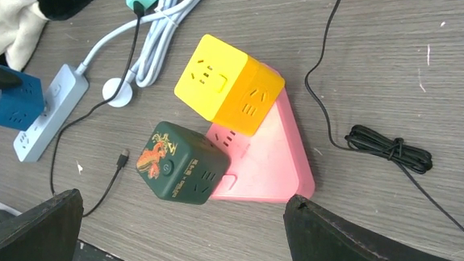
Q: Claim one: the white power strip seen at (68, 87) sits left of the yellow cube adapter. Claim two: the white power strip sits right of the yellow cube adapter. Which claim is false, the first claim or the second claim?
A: the second claim
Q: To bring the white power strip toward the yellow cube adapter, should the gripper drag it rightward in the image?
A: yes
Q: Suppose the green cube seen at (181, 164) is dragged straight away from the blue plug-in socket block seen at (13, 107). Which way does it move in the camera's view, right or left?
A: right
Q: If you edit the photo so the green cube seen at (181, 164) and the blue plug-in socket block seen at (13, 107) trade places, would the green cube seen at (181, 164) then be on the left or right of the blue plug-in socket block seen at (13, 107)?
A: left
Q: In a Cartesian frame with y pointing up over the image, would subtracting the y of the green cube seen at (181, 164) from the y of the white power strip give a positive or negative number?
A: positive
